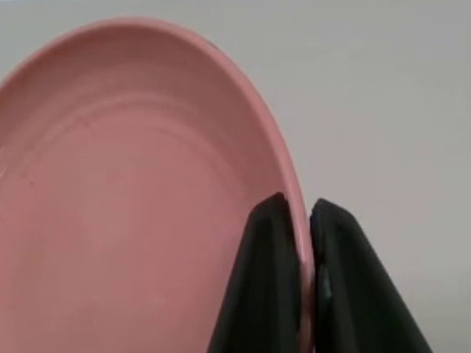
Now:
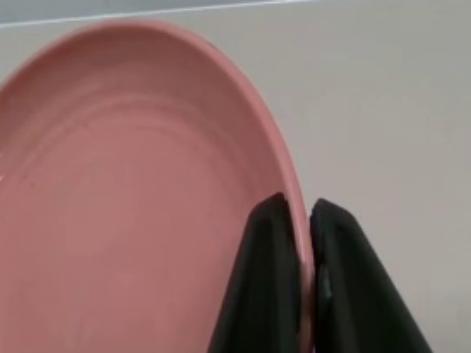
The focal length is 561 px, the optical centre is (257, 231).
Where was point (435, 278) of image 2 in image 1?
[432, 255]
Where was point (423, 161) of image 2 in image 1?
[421, 135]
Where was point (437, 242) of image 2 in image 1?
[434, 218]
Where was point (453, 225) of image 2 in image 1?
[450, 200]
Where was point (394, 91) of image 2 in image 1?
[393, 63]
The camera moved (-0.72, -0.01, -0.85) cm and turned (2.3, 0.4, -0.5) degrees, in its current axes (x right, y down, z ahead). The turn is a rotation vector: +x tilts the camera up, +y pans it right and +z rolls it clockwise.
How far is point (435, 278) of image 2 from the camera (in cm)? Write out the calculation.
Same point in image 1: (432, 255)
Lens distortion: small
Corrected for the turn = (432, 255) rotated by (-2.3, -0.4, 0.5) degrees = (428, 279)
Parallax in x = 428 − 435 = -7 px, too small to triangulate
Depth by eye ≈ 36.0 cm
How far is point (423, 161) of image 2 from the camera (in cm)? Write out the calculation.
Same point in image 1: (421, 135)
Lens distortion: small
Corrected for the turn = (421, 135) rotated by (-2.3, -0.4, 0.5) degrees = (417, 160)
Parallax in x = 417 − 423 = -6 px, too small to triangulate
Depth by eye ≈ 43.4 cm
